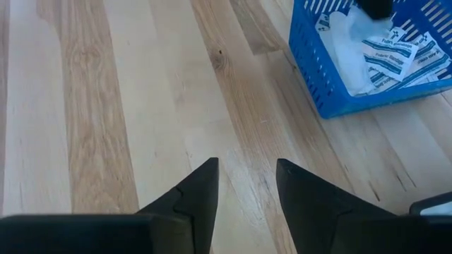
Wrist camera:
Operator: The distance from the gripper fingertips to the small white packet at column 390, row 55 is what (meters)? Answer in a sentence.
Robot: Measured at the fingertips, my distance to the small white packet at column 390, row 55 is 0.178 meters.
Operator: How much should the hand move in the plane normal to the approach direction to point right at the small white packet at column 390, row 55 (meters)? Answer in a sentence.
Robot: The in-plane displacement from the gripper axis to the small white packet at column 390, row 55 amounts to 0.131 meters to the right and 0.046 meters up.
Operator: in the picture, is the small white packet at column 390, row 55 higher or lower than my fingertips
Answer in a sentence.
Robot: In the picture, the small white packet at column 390, row 55 appears higher than the fingertips.
